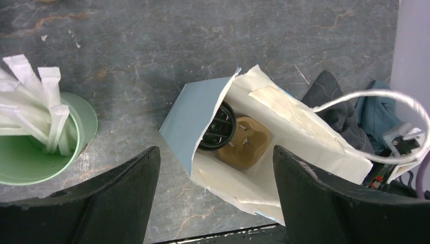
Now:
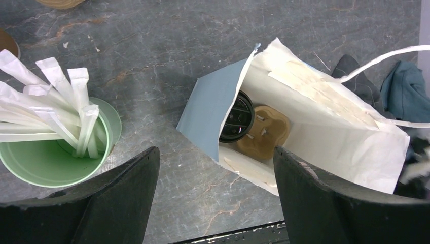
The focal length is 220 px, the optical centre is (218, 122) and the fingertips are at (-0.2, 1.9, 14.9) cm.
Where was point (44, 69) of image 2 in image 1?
[12, 66]
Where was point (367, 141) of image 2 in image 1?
[336, 162]
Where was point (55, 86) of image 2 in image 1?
[24, 83]
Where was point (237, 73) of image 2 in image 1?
[219, 90]
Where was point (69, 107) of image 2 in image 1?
[39, 104]
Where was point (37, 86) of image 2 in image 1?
[4, 82]
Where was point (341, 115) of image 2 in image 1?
[314, 137]
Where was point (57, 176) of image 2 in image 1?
[22, 173]
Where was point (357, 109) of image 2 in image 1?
[328, 135]
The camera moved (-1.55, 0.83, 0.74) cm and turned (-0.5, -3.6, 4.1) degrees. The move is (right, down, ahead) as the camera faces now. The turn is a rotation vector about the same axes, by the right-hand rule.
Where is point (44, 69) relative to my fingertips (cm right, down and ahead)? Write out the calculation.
Match in image 1: (12, 66)
Lens distortion: small
Corrected for the turn = (12, 66) rotated by (0.5, 3.6, -4.1) degrees = (33, 81)
Shift in y = 81 - 69 = 12 px
Pixels from centre = 81 - 122 = -41 px
Depth = (focal length * move down - pixels from centre * move ahead) / shift = (220 * 0.83 - (-41) * 0.74) / 12 = (182.6 - (-30.34)) / 12 = 212.94 / 12 = 17.7 cm
Right of the camera: about -14.2 cm
Down from the camera: about -4.4 cm
Offset = (right, down, depth) - fingertips = (-14.2, -4.4, 17.7) - (-0.2, 1.9, 14.9) = (-14.0, -6.3, 2.8) cm
Would the fingertips close on that exact spot? no
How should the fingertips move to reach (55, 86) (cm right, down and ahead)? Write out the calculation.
Match in image 1: (24, 83)
Lens distortion: small, but the parallax is too slight for a reliable depth
Estimated depth: about 19.7 cm
Right of the camera: about -14.8 cm
Down from the camera: about -3.3 cm
Offset = (right, down, depth) - fingertips = (-14.8, -3.3, 19.7) - (-0.2, 1.9, 14.9) = (-14.6, -5.2, 4.8) cm
Would the fingertips close on that exact spot? no
